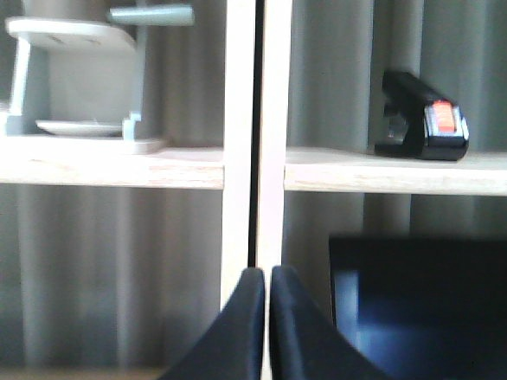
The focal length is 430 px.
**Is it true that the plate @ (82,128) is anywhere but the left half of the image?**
No

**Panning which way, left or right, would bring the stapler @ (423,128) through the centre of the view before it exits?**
Right

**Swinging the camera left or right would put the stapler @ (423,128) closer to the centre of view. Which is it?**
Right

